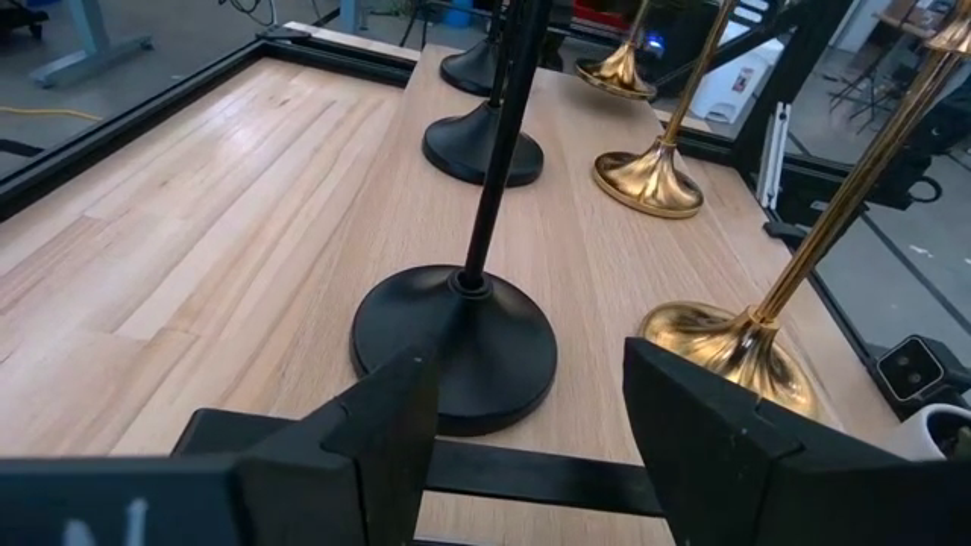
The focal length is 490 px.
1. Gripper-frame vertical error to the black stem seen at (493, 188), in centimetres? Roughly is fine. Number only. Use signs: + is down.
-3
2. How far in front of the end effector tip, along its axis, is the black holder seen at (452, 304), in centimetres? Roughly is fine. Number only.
5
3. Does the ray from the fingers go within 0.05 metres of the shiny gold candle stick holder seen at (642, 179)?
nope
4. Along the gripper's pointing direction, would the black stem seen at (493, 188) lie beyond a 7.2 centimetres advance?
nope
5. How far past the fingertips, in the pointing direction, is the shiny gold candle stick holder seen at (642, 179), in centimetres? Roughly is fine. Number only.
18
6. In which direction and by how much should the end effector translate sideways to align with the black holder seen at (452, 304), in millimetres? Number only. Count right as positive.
-22
